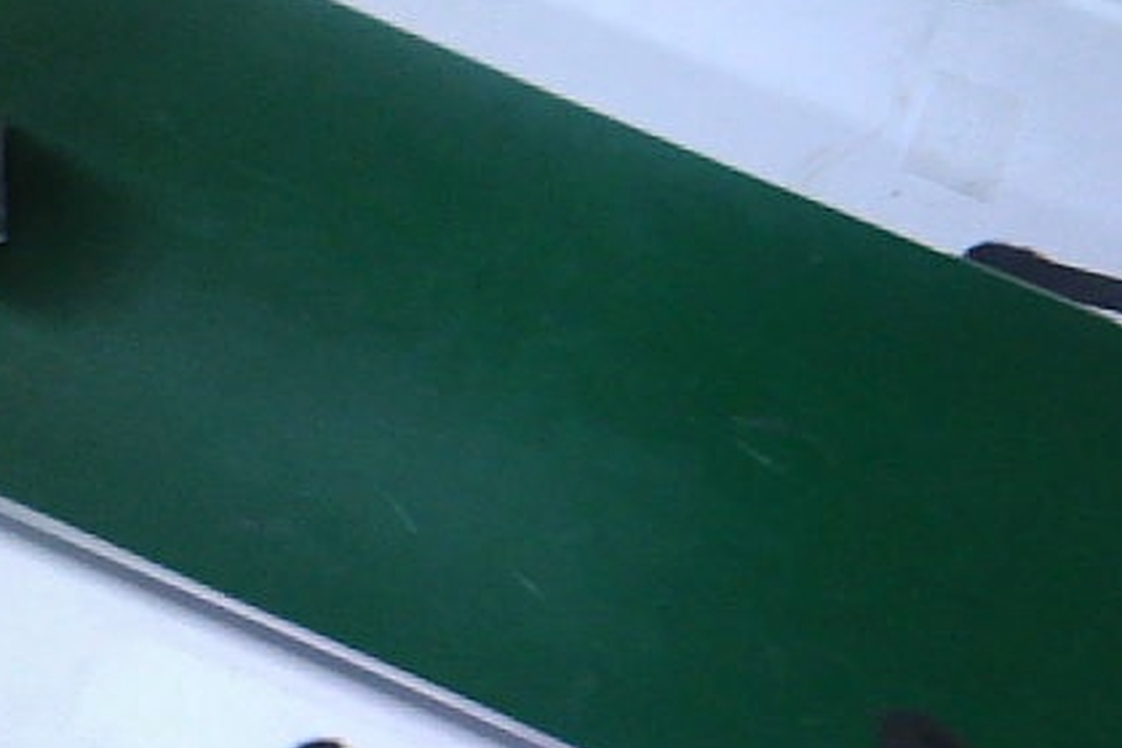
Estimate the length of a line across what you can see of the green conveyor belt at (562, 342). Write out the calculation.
Actual size ≈ 14.4 cm
Edge pixels: (426, 677), (646, 137)
Size in pixels = sqrt((646 - 426)^2 + (677 - 137)^2) = 583 px
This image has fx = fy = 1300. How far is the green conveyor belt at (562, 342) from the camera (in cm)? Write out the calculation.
Distance = focal length * actual size / size in pixels = 1300 * 14.4 / 583 = 32.1 cm
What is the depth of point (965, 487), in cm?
31.0
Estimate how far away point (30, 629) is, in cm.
35.1
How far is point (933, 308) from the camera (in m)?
0.322
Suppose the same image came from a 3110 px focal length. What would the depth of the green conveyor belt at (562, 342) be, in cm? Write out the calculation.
Distance = focal length * actual size / size in pixels = 3110 * 14.4 / 583 = 76.8 cm
